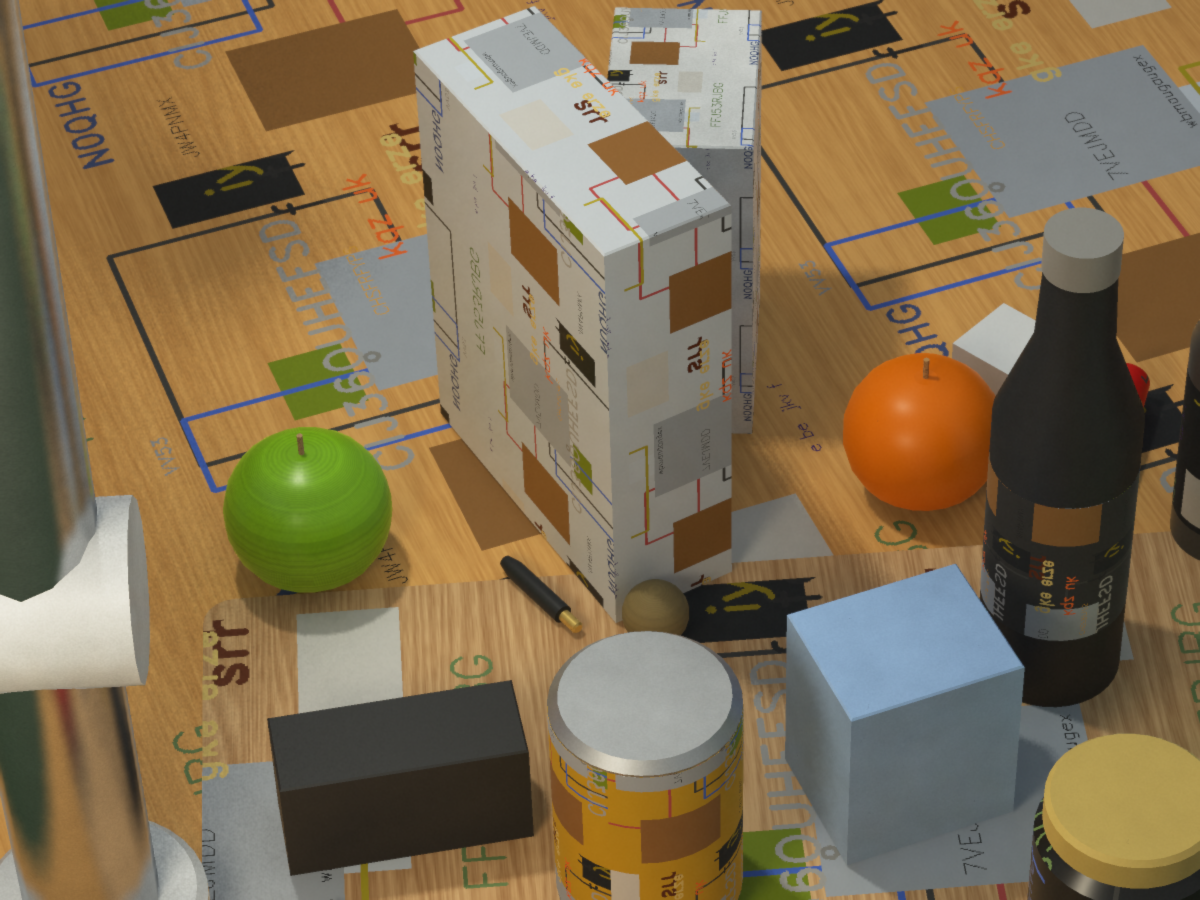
The photo places the spot at [617, 362] at a depth of 1.4 metres.
The distance from the camera to the plug at pixel [540, 593] minus the distance to the can at pixel [646, 771] comes out to 0.2 metres.
The distance from the camera to the box at pixel [579, 306] comes out to 1.4 metres.
